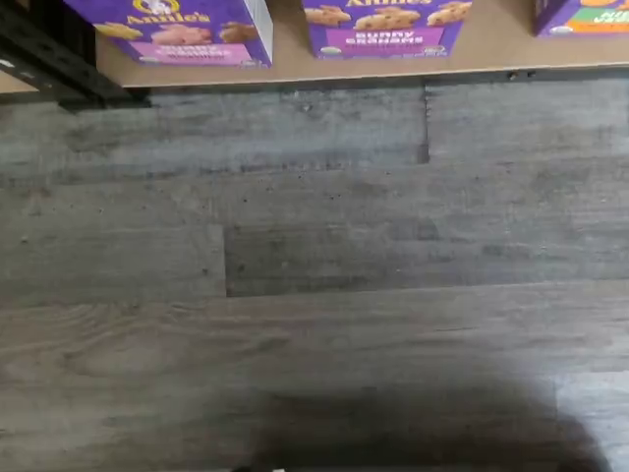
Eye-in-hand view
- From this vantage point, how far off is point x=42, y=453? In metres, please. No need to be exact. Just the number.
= 0.70
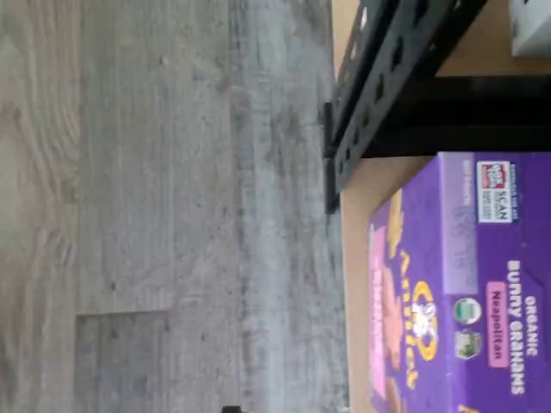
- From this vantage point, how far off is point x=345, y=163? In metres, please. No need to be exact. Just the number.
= 0.38
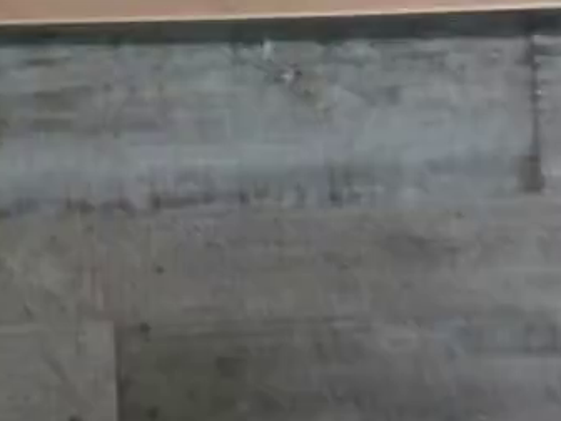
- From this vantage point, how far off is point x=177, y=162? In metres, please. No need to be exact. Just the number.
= 0.57
